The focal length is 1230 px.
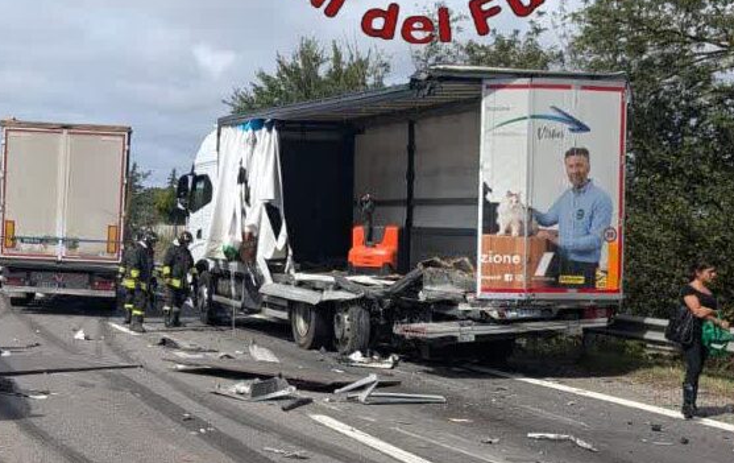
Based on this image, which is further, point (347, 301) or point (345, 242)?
point (345, 242)

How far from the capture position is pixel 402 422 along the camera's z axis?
11058mm

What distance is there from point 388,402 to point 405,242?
7.10m

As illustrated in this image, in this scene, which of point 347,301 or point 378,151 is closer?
point 347,301

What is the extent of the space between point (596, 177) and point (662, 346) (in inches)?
101

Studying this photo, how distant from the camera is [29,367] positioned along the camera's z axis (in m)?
14.1

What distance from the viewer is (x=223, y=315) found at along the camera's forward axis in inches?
859

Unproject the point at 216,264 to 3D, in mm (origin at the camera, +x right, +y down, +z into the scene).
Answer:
(-2567, 563, 21011)

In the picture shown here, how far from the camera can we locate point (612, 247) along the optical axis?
573 inches

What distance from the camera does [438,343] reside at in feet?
49.4

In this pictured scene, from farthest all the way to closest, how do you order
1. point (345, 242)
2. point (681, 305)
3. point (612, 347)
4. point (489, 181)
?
point (345, 242)
point (612, 347)
point (489, 181)
point (681, 305)

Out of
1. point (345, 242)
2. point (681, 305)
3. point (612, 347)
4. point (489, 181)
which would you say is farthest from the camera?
point (345, 242)

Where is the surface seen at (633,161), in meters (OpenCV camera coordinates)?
(4.57, -1.20, 21.21)

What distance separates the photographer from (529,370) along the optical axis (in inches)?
612

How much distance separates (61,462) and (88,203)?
46.8ft

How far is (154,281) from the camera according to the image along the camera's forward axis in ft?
73.5

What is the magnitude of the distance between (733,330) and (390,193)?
755cm

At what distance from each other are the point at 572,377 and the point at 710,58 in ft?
27.6

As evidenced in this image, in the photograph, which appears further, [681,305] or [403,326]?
[403,326]

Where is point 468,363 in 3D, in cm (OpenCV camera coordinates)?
(132, 171, 1594)

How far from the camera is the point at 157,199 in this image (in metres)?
55.1

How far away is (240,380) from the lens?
13870 millimetres

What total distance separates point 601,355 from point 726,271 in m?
2.53
